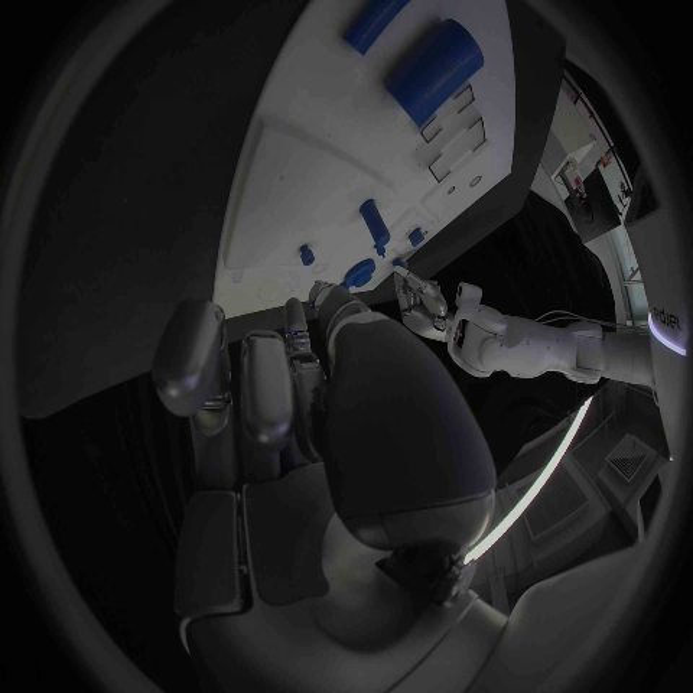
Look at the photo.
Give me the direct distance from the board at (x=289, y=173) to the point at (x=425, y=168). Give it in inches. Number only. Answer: 6.1
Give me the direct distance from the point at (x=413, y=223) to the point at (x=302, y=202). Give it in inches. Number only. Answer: 7.9
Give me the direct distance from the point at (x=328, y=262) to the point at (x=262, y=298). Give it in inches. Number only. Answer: 3.7
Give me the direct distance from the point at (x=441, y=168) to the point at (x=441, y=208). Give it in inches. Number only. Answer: 4.8
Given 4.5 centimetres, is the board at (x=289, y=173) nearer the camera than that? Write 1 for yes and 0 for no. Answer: 0
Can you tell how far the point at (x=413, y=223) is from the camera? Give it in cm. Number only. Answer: 26.0
